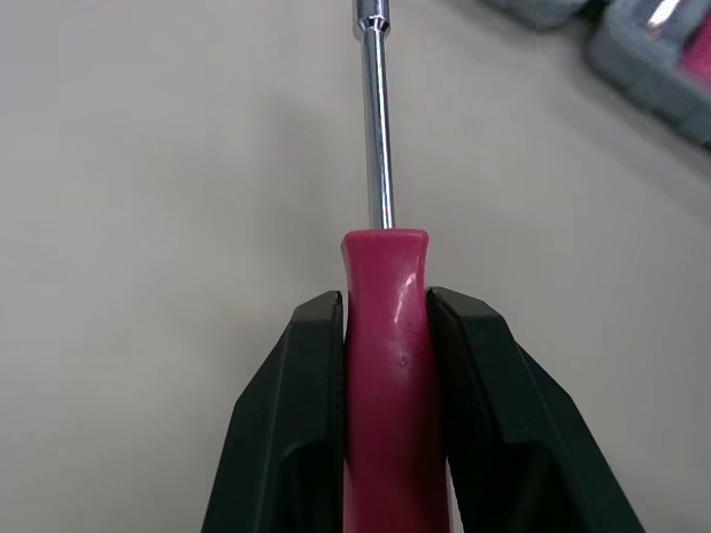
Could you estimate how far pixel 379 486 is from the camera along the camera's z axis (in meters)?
0.074

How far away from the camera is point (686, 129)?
175mm

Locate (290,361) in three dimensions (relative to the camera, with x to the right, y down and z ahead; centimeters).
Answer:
(-1.0, 1.4, 6.7)

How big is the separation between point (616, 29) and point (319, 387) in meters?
0.194

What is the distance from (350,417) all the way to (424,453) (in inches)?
0.54

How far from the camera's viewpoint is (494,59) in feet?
0.576

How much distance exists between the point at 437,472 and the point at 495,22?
0.574 ft

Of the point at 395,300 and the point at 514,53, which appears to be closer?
the point at 395,300

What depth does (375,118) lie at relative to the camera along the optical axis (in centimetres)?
9.8

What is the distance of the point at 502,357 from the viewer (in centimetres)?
6.7

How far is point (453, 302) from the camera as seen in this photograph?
0.272 ft

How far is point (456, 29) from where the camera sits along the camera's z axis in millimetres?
178

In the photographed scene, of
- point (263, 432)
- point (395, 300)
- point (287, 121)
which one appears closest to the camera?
point (263, 432)

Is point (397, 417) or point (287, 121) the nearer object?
point (397, 417)

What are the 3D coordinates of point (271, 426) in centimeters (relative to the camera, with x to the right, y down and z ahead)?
(-1.2, 2.2, 6.1)

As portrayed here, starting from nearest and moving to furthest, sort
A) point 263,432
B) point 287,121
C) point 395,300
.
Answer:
point 263,432
point 395,300
point 287,121

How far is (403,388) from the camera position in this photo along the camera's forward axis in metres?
0.078

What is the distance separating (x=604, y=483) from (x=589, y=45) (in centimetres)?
18.3

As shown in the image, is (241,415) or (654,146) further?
(654,146)

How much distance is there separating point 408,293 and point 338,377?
24 mm

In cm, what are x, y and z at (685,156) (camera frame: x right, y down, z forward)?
(12.5, -4.2, 17.0)

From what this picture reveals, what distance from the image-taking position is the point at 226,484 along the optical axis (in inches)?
2.20
